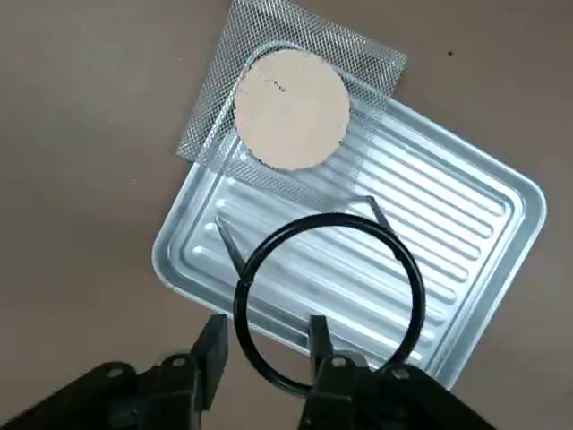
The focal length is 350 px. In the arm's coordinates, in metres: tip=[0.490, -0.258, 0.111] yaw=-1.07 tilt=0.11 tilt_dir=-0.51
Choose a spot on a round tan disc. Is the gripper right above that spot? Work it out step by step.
Round tan disc: at (291, 98)
Spot straight below the gripper: (266, 275)
Offset right in the picture ~ 0.019 m
Offset up in the picture ~ 0.131 m
Picture right, in the arm's axes = (cos(yaw), sin(yaw)) = (cos(-1.07), sin(-1.07)) = (0.480, -0.877)
Picture up, in the arm's axes = (-sin(yaw), cos(yaw)) = (0.877, 0.480)
Move = offset right * picture right + offset up * picture up = 0.019 * (0.480, -0.877) + 0.131 * (0.877, 0.480) = (0.124, 0.046) m
Target = tip + move = (0.490, -0.258) + (0.124, 0.046) = (0.614, -0.212) m
Distance to move = sqrt(0.124**2 + 0.046**2) = 0.132 m
Lined up (within 0.02 m)? 0.132 >= 0.02, so no
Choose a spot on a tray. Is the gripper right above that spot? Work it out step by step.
Tray: at (466, 214)
Spot straight below the gripper: (266, 275)
Offset right in the picture ~ 0.159 m
Offset up in the picture ~ 0.045 m
Picture right, in the arm's axes = (cos(yaw), sin(yaw)) = (cos(-1.07), sin(-1.07)) = (0.480, -0.877)
Picture up, in the arm's axes = (-sin(yaw), cos(yaw)) = (0.877, 0.480)
Move = offset right * picture right + offset up * picture up = 0.159 * (0.480, -0.877) + 0.045 * (0.877, 0.480) = (0.116, -0.118) m
Target = tip + move = (0.490, -0.258) + (0.116, -0.118) = (0.606, -0.376) m
Distance to move = sqrt(0.116**2 + (-0.118)**2) = 0.165 m
Lined up (within 0.02 m)? 0.165 >= 0.02, so no
